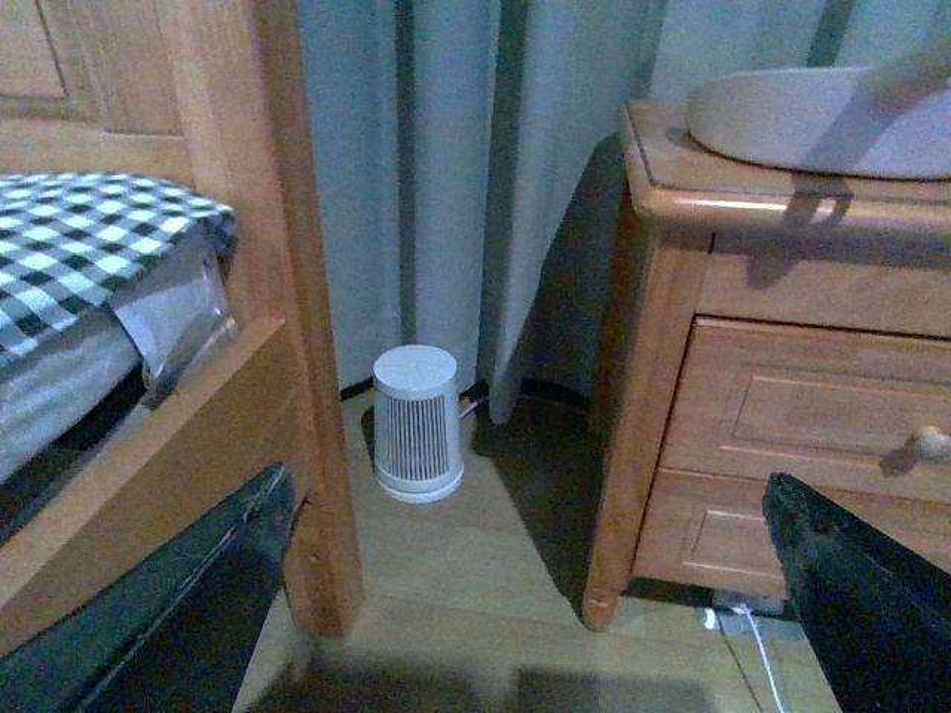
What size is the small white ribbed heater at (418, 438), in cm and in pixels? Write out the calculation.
Physical size ≈ 22.1 cm
Edges: (418, 345), (418, 502)
Size in pixels = 502 − 345 = 157 px
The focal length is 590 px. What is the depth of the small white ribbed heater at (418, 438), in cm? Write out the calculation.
Distance from the camera = focal length × physical size / size in pixels = 590 × 22.1 / 157 = 83.1 cm
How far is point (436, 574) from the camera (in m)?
0.722
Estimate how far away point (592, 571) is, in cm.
61.2
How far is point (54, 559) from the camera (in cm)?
23.0
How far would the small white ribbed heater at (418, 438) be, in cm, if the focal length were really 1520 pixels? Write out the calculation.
Distance from the camera = focal length × physical size / size in pixels = 1520 × 22.1 / 157 = 214.0 cm
